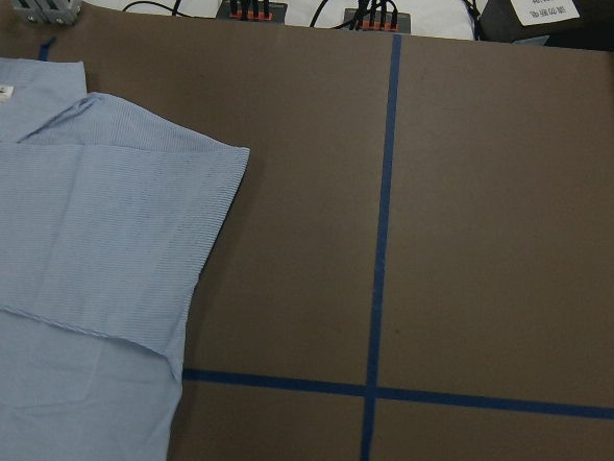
The distance from the camera to pixel <588, 284> is 46.6 cm.
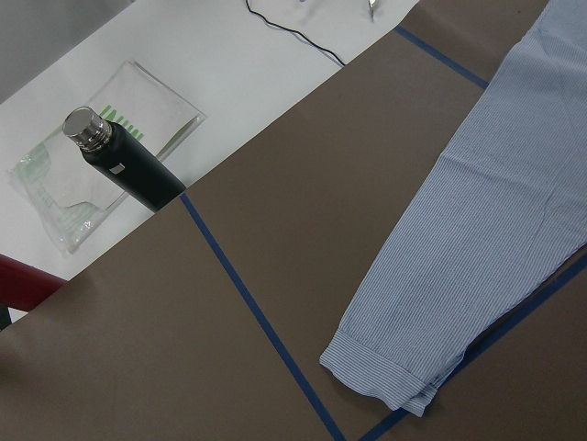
The distance from the camera to pixel <313, 256> is 51.7 cm.
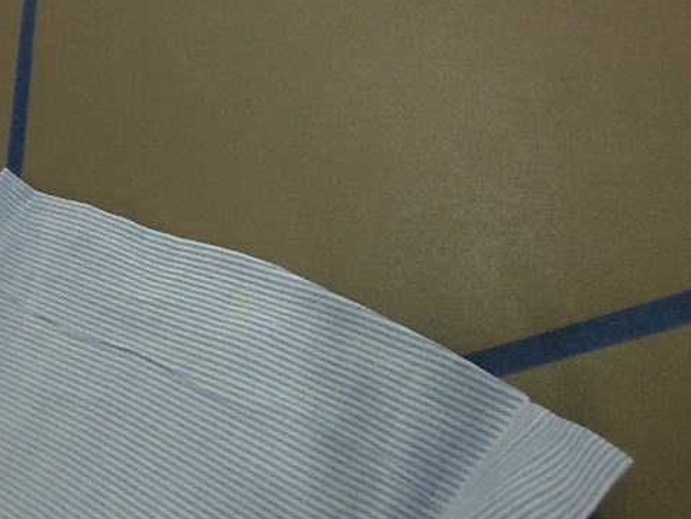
The distance from the camera to pixel <522, 380> is 20.7 cm.
